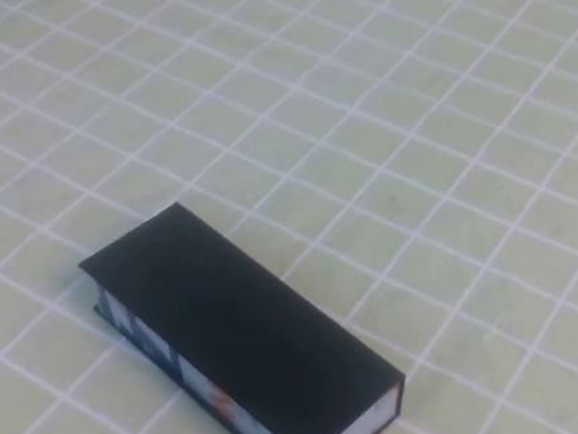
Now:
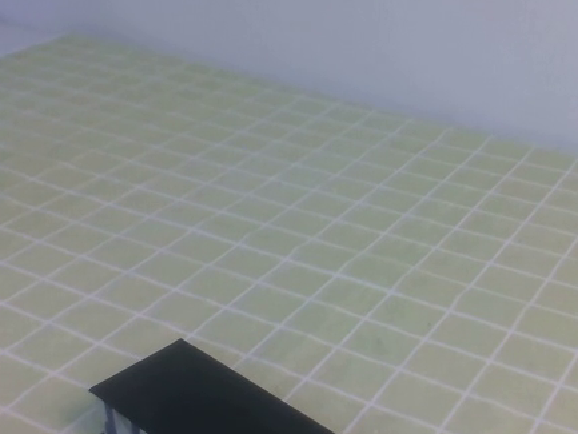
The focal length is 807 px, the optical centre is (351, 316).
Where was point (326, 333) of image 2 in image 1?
[336, 185]
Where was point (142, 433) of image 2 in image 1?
[138, 319]
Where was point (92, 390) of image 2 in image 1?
[82, 266]
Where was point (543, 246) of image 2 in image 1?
out of view
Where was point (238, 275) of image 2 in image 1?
[240, 107]
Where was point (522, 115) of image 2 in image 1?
out of view
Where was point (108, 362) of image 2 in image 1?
[101, 216]
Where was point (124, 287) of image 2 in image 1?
[115, 120]
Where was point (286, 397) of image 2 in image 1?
[292, 266]
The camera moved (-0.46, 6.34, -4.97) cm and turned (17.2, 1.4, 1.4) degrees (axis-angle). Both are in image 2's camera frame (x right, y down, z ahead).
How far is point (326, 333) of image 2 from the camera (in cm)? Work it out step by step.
In image 1: (336, 185)
Lens distortion: small
Corrected for the turn = (336, 185) rotated by (-17.2, -1.4, -1.4) degrees = (316, 430)
Shift in y = 430 - 333 = 97 px
Pixels from centre = 430 - 316 = 114 px
Depth = (focal length * move down - pixels from centre * move ahead) / shift = (807 * 6.34 - 114 * (-4.97)) / 97 = (5116.38 - (-566.58)) / 97 = 5682.96 / 97 = 58.6 cm
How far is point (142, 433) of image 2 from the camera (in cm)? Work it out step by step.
In image 1: (138, 319)
Lens distortion: small
Corrected for the turn = (138, 319) rotated by (-17.2, -1.4, -1.4) degrees = (109, 576)
Shift in y = 576 - 433 = 143 px
Pixels from centre = 576 - 316 = 260 px
Depth = (focal length * move down - pixels from centre * move ahead) / shift = (807 * 6.34 - 260 * (-4.97)) / 143 = (5116.38 - (-1292.2)) / 143 = 6408.58 / 143 = 44.8 cm
